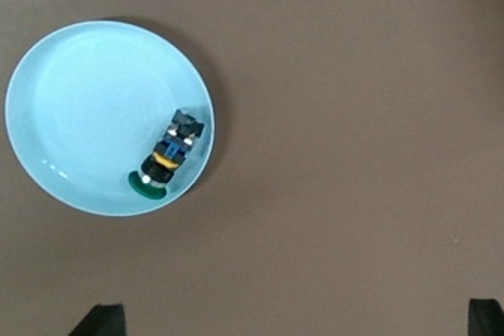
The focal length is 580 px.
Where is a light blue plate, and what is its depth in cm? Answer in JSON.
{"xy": [98, 87], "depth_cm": 53.0}
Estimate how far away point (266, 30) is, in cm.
52.8
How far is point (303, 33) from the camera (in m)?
0.530
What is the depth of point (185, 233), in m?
0.576
